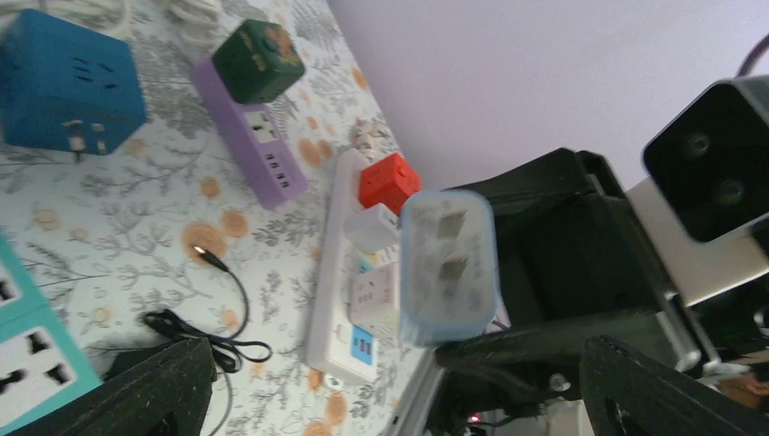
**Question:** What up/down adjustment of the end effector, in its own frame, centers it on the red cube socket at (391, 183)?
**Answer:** down by 9.7 centimeters

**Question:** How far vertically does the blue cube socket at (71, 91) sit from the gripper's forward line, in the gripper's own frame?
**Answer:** up by 4.3 centimeters

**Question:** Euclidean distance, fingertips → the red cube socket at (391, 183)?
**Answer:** 39.7 centimeters

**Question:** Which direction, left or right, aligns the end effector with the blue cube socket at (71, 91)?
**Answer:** left

